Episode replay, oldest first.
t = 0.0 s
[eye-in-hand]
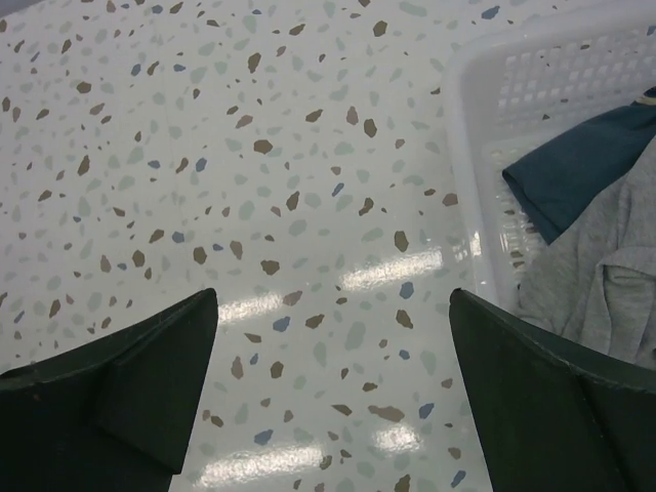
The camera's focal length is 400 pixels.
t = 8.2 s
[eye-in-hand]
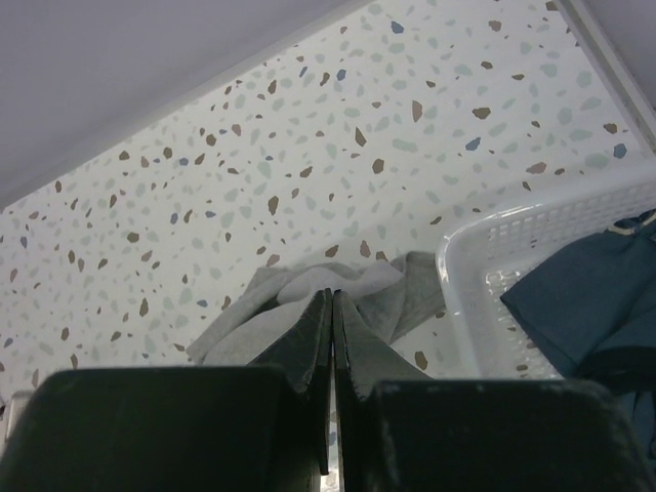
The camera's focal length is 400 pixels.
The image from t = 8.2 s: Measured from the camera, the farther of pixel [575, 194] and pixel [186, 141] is pixel [186, 141].
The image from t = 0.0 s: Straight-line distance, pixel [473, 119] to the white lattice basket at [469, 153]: 3 inches.
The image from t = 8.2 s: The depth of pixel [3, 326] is 24 inches.
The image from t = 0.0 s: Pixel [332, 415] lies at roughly 14 inches from the camera.
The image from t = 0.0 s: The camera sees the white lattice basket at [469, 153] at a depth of 11 inches.
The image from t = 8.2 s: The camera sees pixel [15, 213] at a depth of 25 inches.
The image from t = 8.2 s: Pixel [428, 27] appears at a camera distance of 19 inches.
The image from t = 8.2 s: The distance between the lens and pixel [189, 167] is 22 inches.
